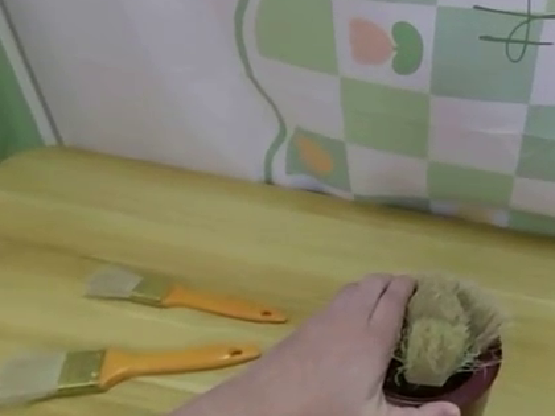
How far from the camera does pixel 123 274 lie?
24.95 inches

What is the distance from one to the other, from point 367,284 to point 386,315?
0.029m

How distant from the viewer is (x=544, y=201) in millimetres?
566

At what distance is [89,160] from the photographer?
2.574 feet

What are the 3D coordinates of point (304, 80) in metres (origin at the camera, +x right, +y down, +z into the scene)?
(0.024, -0.130, 0.584)

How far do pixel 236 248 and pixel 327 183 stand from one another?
12.3cm

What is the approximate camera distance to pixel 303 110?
0.622 metres

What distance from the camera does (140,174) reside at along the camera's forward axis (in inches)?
30.11

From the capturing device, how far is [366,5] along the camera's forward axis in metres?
0.481

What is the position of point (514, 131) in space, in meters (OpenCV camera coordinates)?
(0.201, -0.073, 0.516)

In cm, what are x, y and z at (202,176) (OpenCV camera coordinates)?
(-8.1, -4.0, 75.6)

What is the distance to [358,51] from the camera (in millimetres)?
520

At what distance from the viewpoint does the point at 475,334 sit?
0.357 meters

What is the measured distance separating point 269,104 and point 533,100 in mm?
269

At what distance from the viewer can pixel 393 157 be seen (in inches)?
24.03
